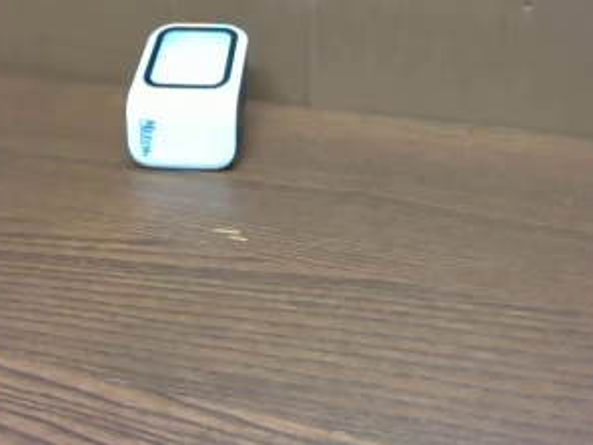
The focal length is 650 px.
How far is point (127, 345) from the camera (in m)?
0.357
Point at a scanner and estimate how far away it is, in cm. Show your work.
Position in the image: (189, 97)
Edges: (130, 93), (244, 99)
Apparent span = sqrt((244 - 130)^2 + (99 - 93)^2) = 114 px
Physical span: about 9.3 cm
Depth = focal length * physical span / apparent span = 650 * 9.3 / 114 = 53.0 cm
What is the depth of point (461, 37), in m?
0.600
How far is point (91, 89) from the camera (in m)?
0.705
